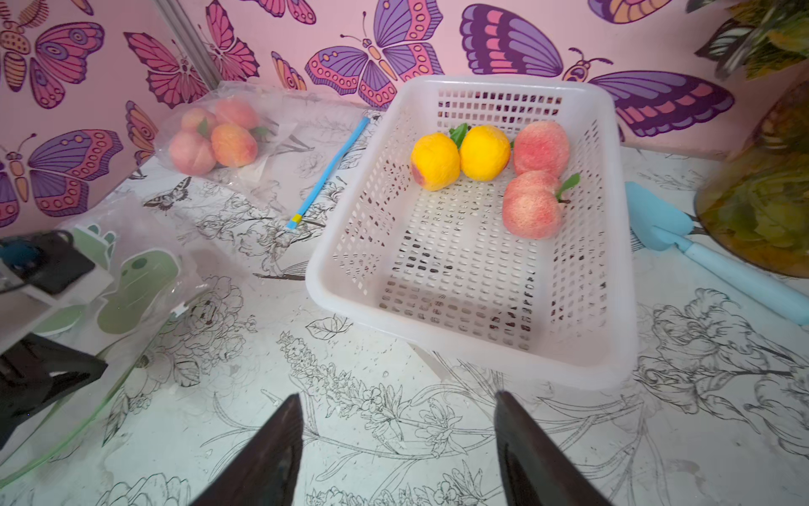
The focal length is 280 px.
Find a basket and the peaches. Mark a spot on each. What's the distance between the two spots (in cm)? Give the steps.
Basket: pixel (582, 349), depth: about 23.0 cm
Peaches: pixel (532, 206), depth: about 31.7 cm
Difference across the image: about 12.0 cm
Depth difference = 31.7 - 23.0 = 8.7 cm
Total distance = sqrt(difference across the image^2 + depth difference^2) = sqrt(12.0^2 + 8.7^2) = 14.8 cm
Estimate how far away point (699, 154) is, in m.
0.431
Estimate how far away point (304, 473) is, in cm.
27.1
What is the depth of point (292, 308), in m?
0.366
